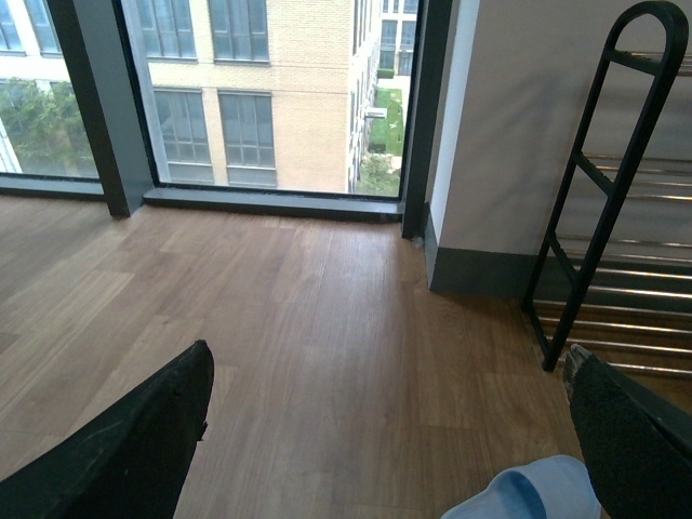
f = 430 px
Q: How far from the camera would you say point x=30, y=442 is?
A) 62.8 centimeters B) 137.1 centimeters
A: A)
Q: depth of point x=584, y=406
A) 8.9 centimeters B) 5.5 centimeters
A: A)
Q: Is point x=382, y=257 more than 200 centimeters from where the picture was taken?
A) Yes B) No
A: B)
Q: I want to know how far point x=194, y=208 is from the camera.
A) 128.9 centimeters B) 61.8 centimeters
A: A)
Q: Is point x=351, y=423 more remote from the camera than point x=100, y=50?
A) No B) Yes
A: A)
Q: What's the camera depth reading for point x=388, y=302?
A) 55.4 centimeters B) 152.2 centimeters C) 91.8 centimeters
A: C)
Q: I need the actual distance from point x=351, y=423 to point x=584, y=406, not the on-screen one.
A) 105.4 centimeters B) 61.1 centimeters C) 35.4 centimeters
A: B)
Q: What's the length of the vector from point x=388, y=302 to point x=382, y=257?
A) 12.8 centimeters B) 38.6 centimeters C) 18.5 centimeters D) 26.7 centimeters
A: C)
